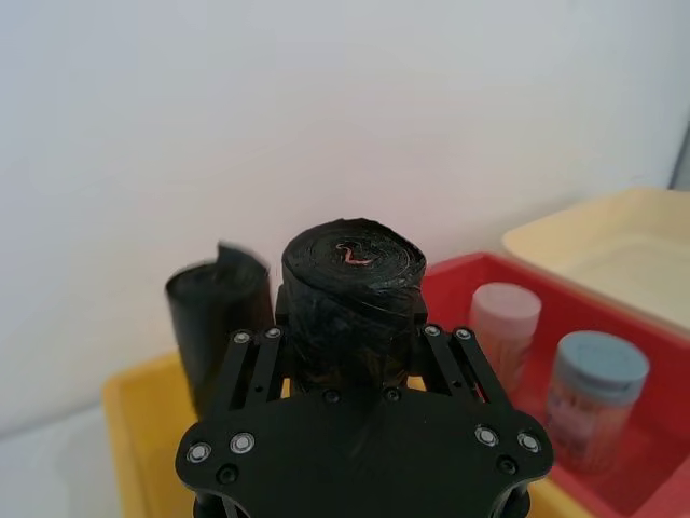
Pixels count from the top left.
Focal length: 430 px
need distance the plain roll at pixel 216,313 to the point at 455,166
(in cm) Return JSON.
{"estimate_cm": 36.4}

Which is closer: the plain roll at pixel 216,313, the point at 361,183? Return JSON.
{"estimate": "plain roll at pixel 216,313"}

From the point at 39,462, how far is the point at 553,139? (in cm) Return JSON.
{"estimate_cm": 63.0}

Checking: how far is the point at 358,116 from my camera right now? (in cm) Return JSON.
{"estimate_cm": 38.6}

